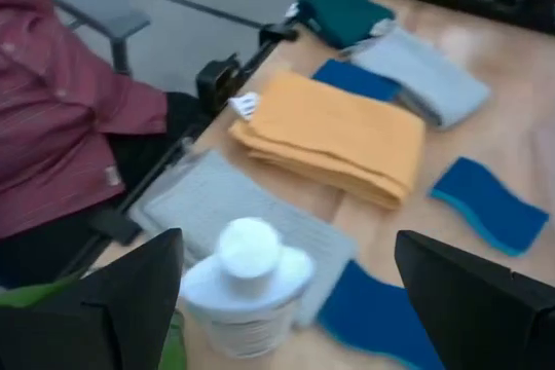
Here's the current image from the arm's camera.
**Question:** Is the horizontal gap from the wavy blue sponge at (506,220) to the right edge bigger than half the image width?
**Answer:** no

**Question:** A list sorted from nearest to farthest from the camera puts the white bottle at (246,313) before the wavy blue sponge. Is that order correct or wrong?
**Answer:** correct

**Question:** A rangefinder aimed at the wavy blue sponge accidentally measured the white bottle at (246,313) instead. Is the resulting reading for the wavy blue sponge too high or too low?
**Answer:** too low

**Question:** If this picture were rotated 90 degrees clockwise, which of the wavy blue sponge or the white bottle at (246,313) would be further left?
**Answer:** the white bottle

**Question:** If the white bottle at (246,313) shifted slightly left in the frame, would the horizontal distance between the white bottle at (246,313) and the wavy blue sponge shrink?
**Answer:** no

